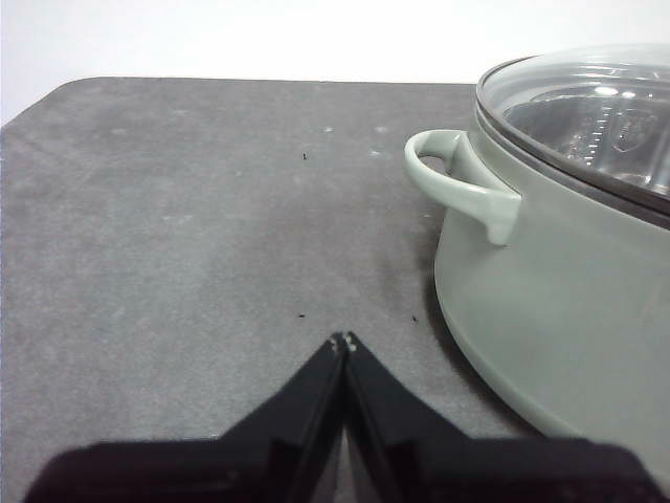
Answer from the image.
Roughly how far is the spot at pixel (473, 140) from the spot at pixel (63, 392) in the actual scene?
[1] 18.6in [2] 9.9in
2
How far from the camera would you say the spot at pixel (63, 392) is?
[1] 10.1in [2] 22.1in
1
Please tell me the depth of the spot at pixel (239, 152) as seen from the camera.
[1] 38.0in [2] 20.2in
2
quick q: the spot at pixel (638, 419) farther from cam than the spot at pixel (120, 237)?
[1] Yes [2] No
2
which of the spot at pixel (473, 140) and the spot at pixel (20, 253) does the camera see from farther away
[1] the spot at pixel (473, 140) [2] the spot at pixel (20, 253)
2
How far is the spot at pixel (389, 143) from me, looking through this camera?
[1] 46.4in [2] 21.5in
2
